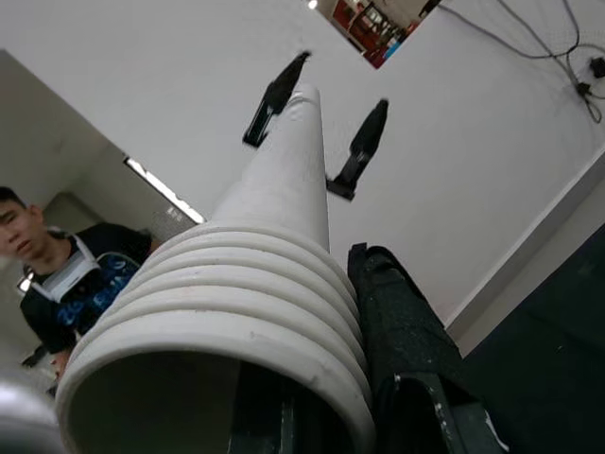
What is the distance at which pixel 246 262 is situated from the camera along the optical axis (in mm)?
67

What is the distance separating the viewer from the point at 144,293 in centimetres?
6.9

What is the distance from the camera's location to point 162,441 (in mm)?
72

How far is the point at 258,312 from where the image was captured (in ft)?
0.211

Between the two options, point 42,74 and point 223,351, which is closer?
point 223,351

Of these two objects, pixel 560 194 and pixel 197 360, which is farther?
pixel 560 194

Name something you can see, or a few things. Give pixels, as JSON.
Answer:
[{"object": "person", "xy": [66, 274]}]

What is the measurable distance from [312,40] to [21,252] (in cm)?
107.1

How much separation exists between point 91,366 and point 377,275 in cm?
5.6

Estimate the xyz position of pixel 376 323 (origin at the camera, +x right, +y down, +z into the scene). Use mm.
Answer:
(14, 18, 68)

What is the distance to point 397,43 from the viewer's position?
1.178 m

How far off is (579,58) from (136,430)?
1579 mm

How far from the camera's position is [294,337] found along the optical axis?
0.204ft

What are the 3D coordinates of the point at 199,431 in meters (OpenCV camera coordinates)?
(-0.020, 0.042, 0.076)

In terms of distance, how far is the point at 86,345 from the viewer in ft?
0.216

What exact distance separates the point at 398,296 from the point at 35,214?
4.419 feet

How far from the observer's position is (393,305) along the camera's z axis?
69mm
